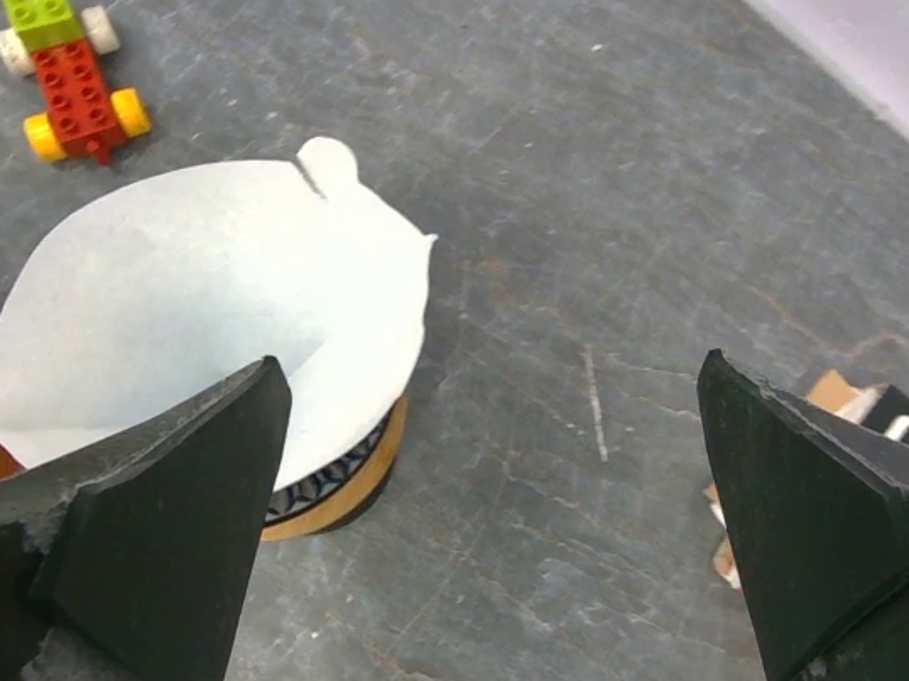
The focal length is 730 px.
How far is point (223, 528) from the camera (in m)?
0.114
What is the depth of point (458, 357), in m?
0.428
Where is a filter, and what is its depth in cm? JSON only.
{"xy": [212, 289], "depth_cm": 20.0}
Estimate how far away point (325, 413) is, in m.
0.182
